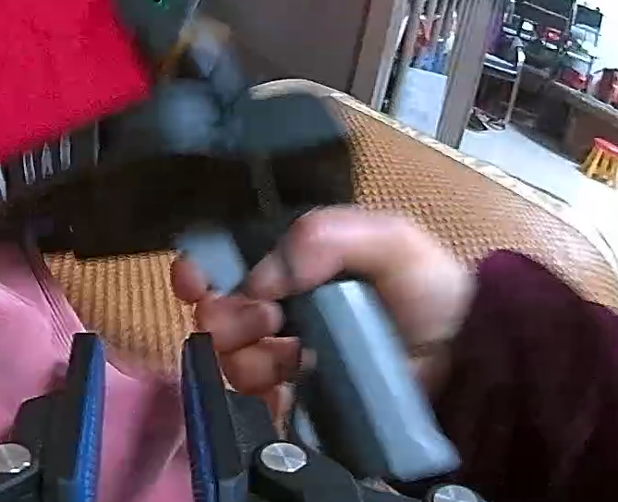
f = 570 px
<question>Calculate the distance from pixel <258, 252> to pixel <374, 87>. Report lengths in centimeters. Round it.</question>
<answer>approximately 69 cm</answer>
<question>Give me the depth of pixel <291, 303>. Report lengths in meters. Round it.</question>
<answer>approximately 0.20 m</answer>
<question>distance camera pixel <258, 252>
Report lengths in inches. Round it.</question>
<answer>approximately 8 in</answer>
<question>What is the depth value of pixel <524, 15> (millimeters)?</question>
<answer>approximately 3305 mm</answer>
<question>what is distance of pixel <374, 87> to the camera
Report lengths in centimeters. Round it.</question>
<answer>approximately 83 cm</answer>
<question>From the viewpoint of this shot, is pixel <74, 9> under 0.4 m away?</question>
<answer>no</answer>
